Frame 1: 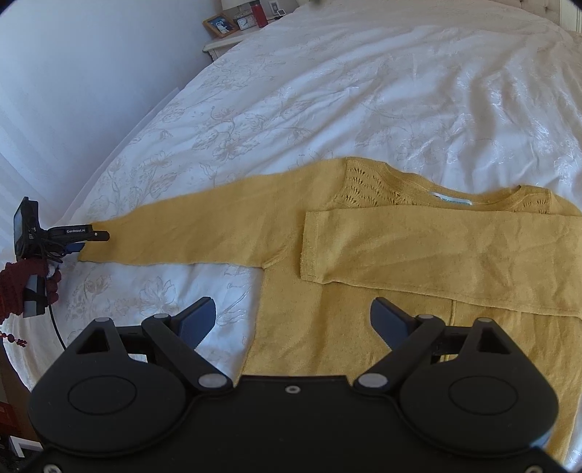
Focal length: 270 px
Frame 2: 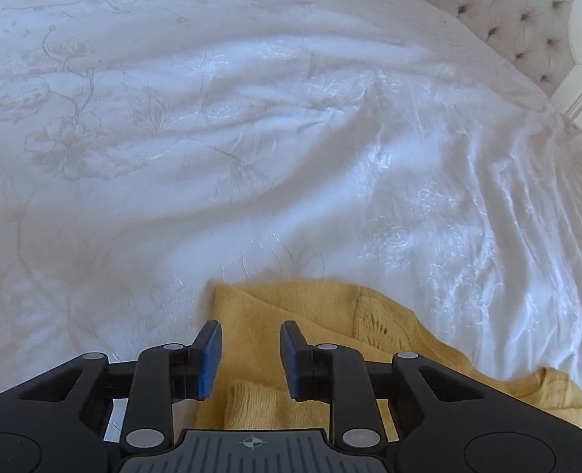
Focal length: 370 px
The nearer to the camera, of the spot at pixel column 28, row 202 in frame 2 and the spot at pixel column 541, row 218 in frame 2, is the spot at pixel column 28, row 202 in frame 2.
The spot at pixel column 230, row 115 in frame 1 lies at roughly 51.7 cm from the camera.
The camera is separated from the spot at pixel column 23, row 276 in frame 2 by 15.6 cm.
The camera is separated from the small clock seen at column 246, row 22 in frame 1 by 125.5 cm.
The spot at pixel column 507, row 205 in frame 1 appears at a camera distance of 25.8 cm.
